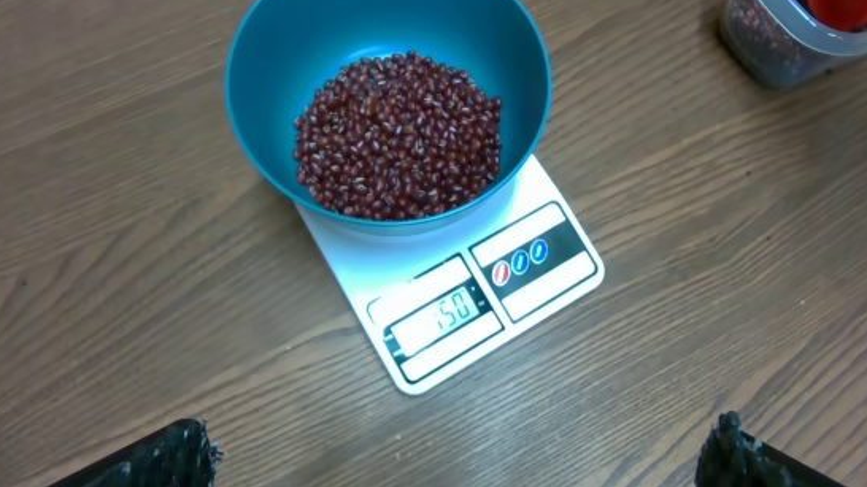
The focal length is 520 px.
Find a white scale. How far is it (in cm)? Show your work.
Position in the image: (450, 289)
Edge pixels: (353, 306), (559, 192)
Size in pixels = sqrt((559 - 353)^2 + (306 - 192)^2) = 235 px
Physical size ≈ 15.1 cm
Depth = focal length * physical size / size in pixels = 520 * 15.1 / 235 = 33.4 cm
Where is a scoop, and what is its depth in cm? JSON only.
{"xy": [845, 5], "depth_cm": 34.9}
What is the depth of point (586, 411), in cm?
32.3
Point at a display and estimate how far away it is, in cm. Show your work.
Position in the image: (432, 322)
Edge pixels: (399, 342), (473, 298)
Size in pixels = sqrt((473 - 399)^2 + (342 - 298)^2) = 86 px
Physical size ≈ 5.2 cm
Depth = focal length * physical size / size in pixels = 520 * 5.2 / 86 = 31.4 cm
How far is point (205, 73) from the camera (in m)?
0.374
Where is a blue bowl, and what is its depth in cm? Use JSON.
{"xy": [319, 26], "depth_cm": 31.1}
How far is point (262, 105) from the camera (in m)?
0.288
